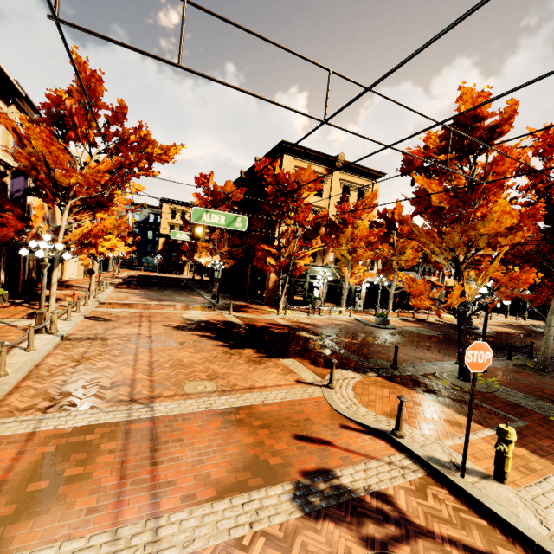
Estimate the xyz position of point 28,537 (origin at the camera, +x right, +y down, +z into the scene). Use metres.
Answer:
(-2.93, 3.07, 3.26)

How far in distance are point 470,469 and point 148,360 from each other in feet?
29.0

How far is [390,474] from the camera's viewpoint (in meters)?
4.94

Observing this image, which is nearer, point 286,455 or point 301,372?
point 286,455

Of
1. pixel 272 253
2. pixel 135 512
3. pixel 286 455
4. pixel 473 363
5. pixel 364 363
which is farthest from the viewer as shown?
pixel 272 253

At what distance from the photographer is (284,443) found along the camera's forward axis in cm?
551

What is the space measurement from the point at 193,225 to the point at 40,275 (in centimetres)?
1823

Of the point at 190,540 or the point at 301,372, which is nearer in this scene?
the point at 190,540

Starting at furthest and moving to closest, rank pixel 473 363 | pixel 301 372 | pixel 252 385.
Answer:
pixel 301 372 > pixel 252 385 > pixel 473 363

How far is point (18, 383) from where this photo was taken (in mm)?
6828

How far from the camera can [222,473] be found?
4.55 meters

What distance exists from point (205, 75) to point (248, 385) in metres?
7.43

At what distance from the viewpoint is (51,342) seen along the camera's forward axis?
9.48 metres

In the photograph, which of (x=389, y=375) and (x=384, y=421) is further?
(x=389, y=375)

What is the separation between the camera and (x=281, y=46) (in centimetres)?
273

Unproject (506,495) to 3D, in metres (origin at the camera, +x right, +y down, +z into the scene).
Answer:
(3.77, 3.58, 4.54)

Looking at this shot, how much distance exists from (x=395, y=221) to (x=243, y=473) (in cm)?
2571

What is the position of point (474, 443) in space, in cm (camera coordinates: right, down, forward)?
(430, 363, 603)

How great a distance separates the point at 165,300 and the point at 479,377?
20.2 metres

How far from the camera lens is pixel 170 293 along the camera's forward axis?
2703cm

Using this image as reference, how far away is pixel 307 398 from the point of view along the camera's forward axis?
7.57m

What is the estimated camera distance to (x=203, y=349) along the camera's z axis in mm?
10906

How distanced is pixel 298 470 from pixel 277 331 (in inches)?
416
